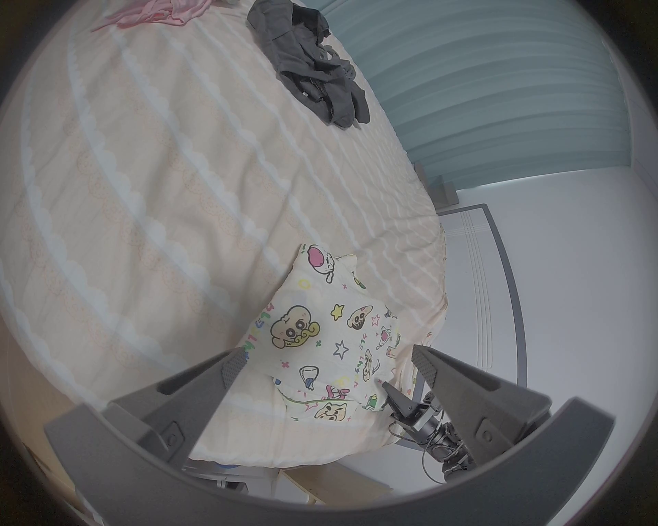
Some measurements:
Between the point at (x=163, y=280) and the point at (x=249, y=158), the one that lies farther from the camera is the point at (x=249, y=158).
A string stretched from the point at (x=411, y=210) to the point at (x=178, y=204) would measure 75.7cm.
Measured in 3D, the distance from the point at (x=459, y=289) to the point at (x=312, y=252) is 91.9cm.
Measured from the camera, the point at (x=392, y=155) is 71.9cm away.
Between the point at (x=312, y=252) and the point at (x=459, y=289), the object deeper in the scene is the point at (x=459, y=289).
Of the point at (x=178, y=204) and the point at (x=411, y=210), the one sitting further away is the point at (x=411, y=210).
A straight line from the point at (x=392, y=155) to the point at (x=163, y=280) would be 90.5cm long.
